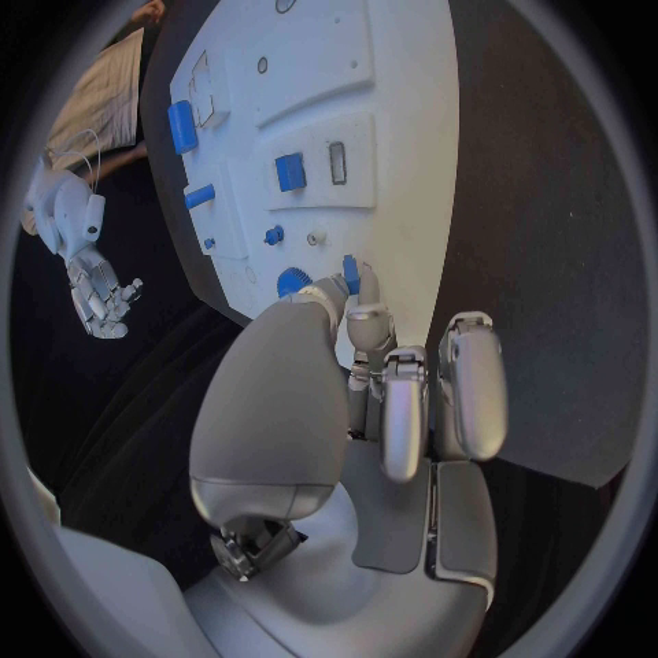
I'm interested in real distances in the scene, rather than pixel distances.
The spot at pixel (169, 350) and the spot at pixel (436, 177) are 116.0 cm apart.
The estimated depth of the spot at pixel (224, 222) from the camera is 21.5 cm.
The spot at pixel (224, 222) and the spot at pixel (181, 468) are 60.7 cm apart.
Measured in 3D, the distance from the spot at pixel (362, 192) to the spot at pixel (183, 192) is 38.4 cm.
